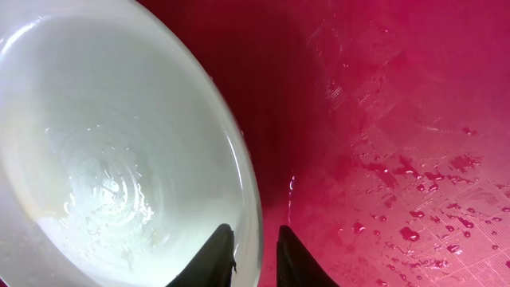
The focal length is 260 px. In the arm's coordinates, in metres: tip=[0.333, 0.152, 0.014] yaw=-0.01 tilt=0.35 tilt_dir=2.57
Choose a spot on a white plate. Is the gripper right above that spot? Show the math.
White plate: at (126, 172)
Going straight down, the gripper lands at: (263, 215)
Gap right in the picture ~ -0.072 m
Gap up in the picture ~ 0.010 m
Picture right, in the arm's axes = (cos(yaw), sin(yaw)) = (cos(-0.01), sin(-0.01)) = (1.000, -0.010)
Picture up, in the arm's axes = (-sin(yaw), cos(yaw)) = (0.010, 1.000)
Move = gap right * picture right + gap up * picture up = -0.072 * (1.000, -0.010) + 0.010 * (0.010, 1.000) = (-0.072, 0.011) m
Goal = tip + move = (0.333, 0.152) + (-0.072, 0.011) = (0.261, 0.163) m
Length of the move = sqrt((-0.072)**2 + 0.011**2) = 0.073 m
Lined up (within 0.02 m)? 0.073 >= 0.02, so no
